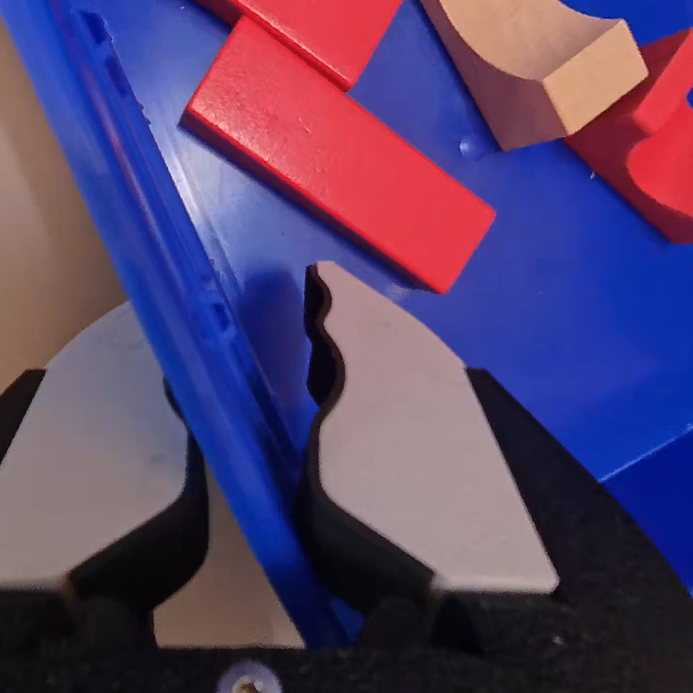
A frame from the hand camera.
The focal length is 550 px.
Input: Can you tell me which is farther away, point (251, 5) or point (514, 415)?
Output: point (251, 5)
Input: I'd like the distance from the camera to point (220, 81).
Output: 13.4 centimetres
Input: i need the depth for point (229, 2)
Output: 13.2 centimetres
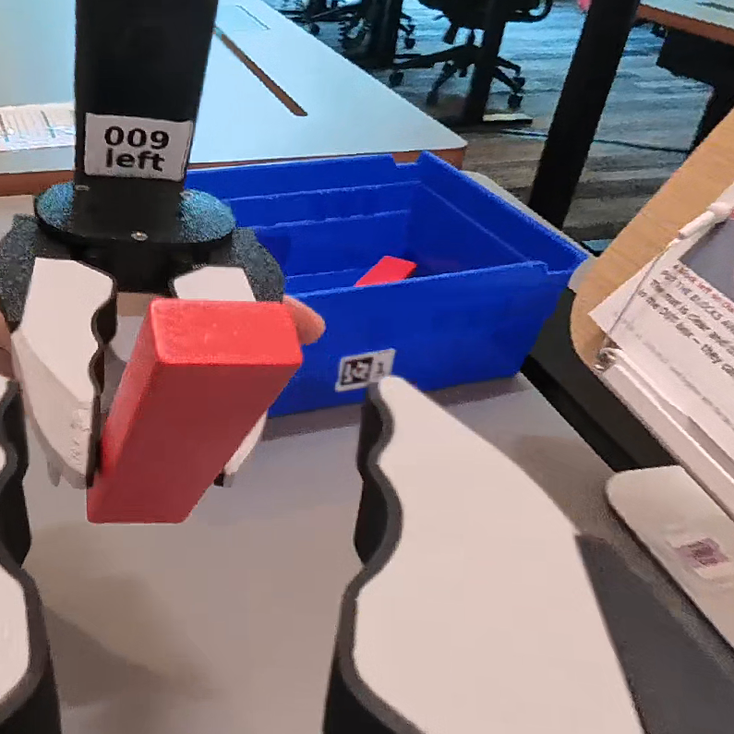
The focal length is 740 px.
Input: Can you tell me which is farther away, point (64, 39) or point (128, 634)?
Output: point (64, 39)
Input: I'd like the distance from the camera to point (622, 444).
Output: 55.6 centimetres
Input: i need the depth for point (193, 356)
Output: 13.5 centimetres
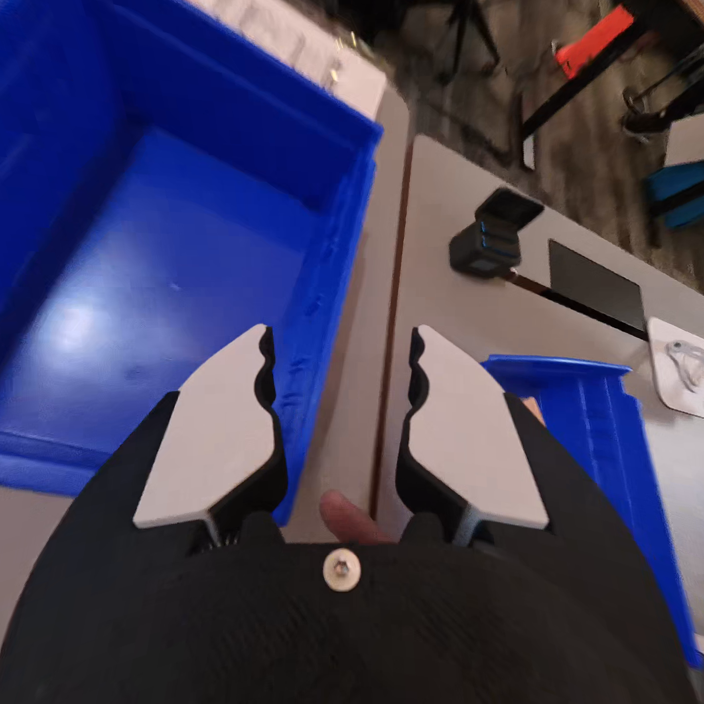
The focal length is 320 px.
Input: Can you tell me which is farther away, point (28, 385) or point (701, 564)?
Output: point (701, 564)
Input: I'd like the distance from the camera to point (468, 495).
Output: 6.6 centimetres
Input: i need the depth for point (461, 149)
Output: 161.6 centimetres
